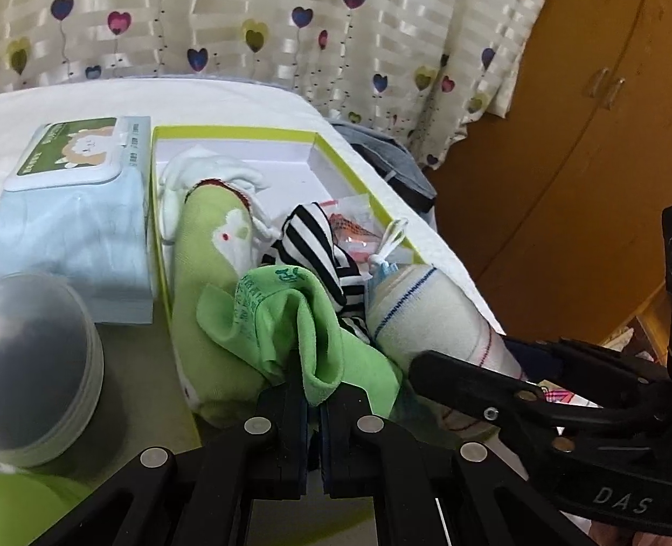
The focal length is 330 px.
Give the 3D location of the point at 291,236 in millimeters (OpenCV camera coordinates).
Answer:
(-22, -18, 162)

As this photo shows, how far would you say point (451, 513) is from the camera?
6.1 cm

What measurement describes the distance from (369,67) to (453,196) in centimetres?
48.1

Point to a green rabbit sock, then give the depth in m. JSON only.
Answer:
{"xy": [210, 252], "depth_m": 0.125}

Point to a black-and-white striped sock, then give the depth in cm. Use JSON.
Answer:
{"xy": [314, 240], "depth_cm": 16.2}

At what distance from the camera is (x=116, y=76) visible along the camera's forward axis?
0.45m

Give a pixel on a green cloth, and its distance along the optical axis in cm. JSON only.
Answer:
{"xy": [286, 315], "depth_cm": 9.8}

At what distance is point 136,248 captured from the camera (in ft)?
0.40

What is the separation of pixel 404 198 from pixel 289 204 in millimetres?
413

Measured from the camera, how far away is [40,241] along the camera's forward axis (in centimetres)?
9.5

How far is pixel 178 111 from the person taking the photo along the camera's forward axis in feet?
1.02

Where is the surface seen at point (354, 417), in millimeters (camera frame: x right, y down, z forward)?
(5, 39, 83)

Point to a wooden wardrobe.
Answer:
(604, 83)

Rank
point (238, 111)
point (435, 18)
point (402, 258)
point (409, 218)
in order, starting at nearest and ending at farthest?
1. point (402, 258)
2. point (409, 218)
3. point (238, 111)
4. point (435, 18)

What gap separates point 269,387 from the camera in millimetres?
92

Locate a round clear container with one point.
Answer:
[19,371]

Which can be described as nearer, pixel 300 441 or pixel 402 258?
pixel 300 441

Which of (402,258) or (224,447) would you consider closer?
(224,447)

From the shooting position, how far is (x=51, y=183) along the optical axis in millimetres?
100

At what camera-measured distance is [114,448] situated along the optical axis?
0.10 m

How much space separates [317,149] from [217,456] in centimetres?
27.9

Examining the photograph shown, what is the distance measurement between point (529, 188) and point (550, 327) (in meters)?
0.39
